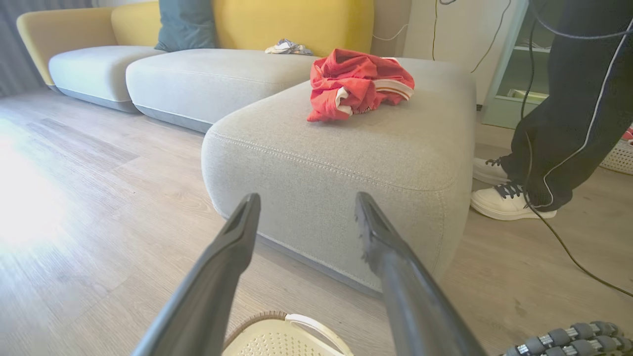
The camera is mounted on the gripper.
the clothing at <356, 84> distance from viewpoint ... 449mm.
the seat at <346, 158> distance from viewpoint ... 411mm.
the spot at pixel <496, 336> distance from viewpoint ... 489mm.
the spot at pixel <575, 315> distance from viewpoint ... 516mm.
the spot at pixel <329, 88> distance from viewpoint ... 465mm.
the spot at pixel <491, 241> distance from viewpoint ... 707mm.
